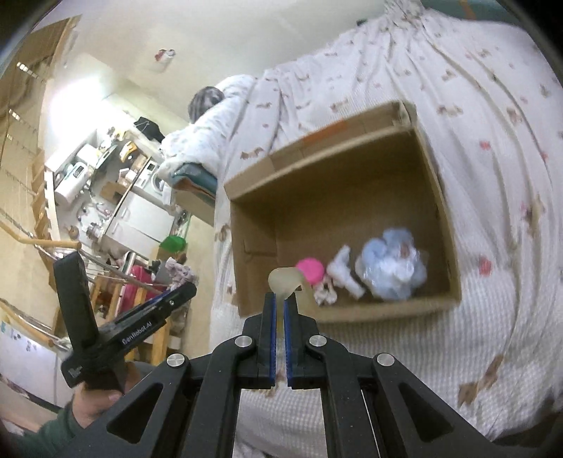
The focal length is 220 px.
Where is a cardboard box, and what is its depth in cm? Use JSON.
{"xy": [360, 177], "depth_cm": 28.8}
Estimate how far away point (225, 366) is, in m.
0.066
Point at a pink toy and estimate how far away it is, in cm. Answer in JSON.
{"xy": [311, 267], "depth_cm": 32.2}
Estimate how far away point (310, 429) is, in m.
0.211
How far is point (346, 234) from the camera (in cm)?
31.8
